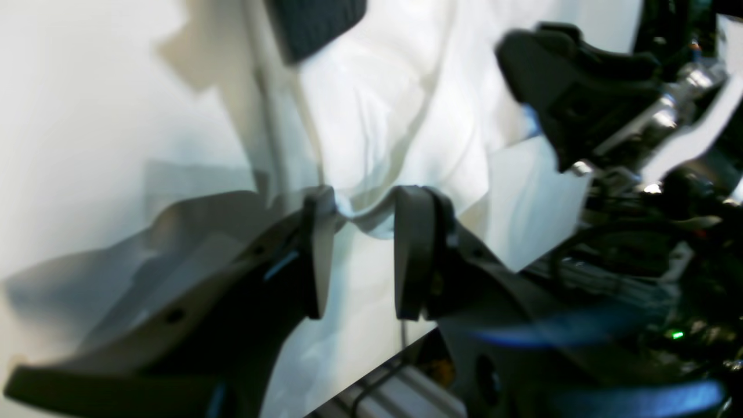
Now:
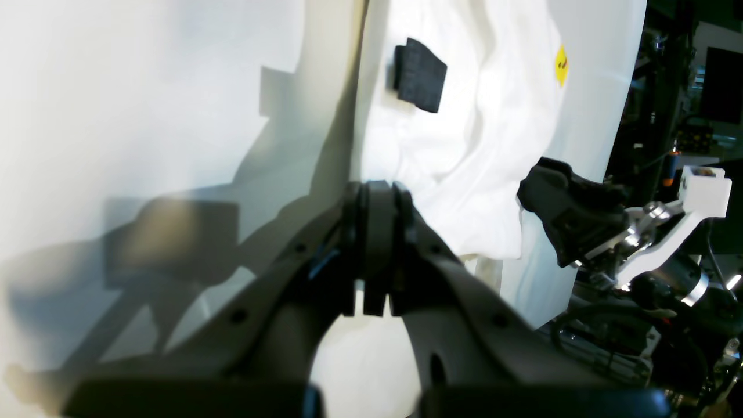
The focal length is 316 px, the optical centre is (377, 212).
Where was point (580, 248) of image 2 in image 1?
[589, 141]
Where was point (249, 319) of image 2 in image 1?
on the gripper
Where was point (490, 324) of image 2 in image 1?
on the gripper
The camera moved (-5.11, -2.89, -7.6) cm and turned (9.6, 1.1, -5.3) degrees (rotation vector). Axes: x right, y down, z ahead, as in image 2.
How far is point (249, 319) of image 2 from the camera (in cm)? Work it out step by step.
In image 1: it moves with the camera, so can't triangulate
Depth ≈ 6.4 cm
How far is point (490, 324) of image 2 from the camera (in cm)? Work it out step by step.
In image 1: it moves with the camera, so can't triangulate
Depth ≈ 6.3 cm
